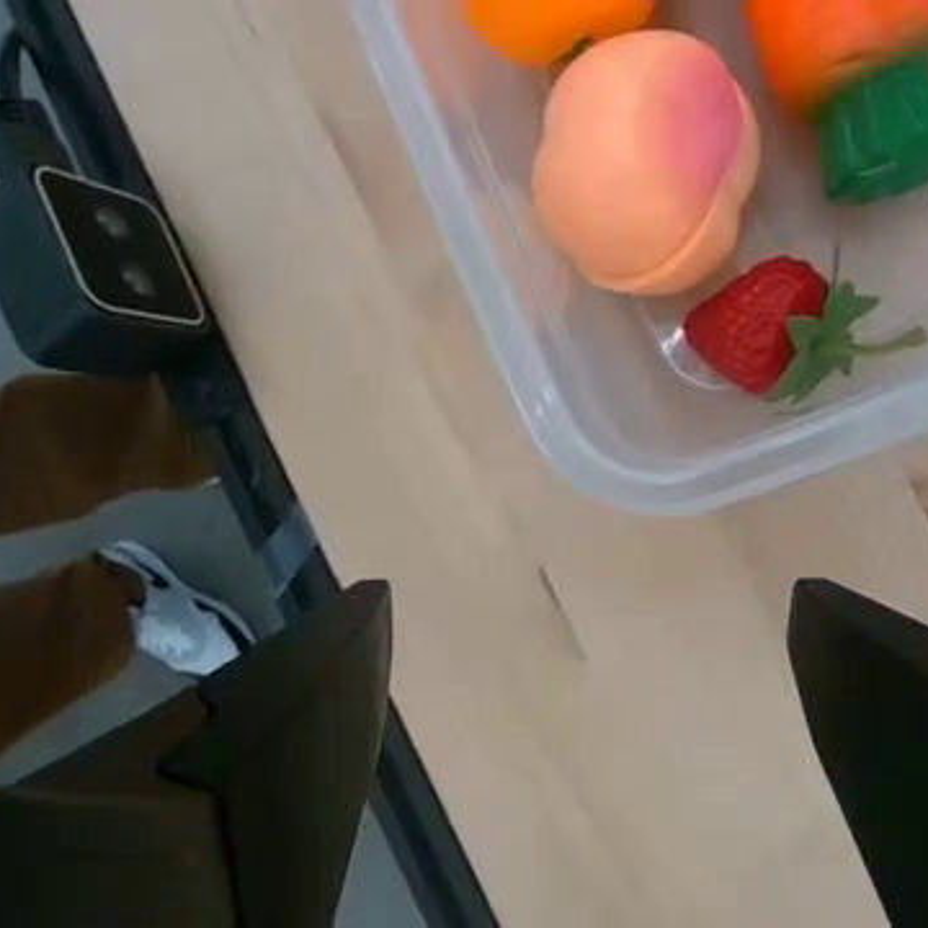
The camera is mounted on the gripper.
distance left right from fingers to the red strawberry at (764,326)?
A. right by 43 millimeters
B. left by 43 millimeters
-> A
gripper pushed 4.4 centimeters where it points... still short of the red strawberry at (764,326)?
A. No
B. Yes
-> B
